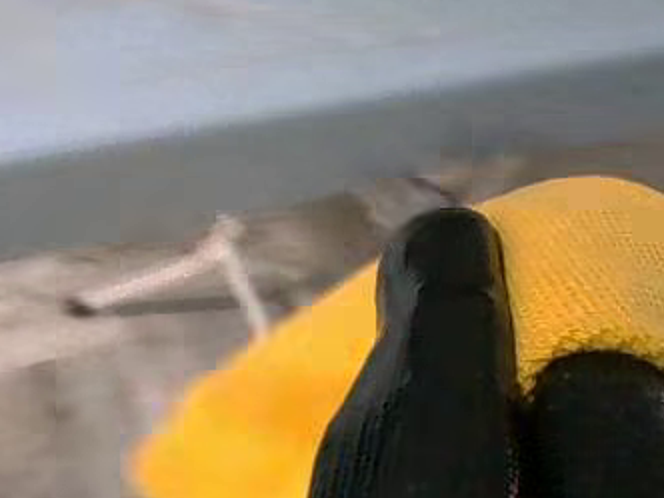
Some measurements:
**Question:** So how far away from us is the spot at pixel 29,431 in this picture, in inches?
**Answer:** ~41.2 inches

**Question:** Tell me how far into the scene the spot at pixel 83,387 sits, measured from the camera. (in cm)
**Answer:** ~109.0 centimetres

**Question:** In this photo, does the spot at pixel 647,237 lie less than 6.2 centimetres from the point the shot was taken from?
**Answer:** no

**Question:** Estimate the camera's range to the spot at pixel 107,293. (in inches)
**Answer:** ~45.7 inches

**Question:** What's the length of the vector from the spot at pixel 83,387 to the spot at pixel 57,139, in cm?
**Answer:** ~90.2 centimetres

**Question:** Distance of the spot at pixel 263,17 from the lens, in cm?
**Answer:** ~30.2 centimetres

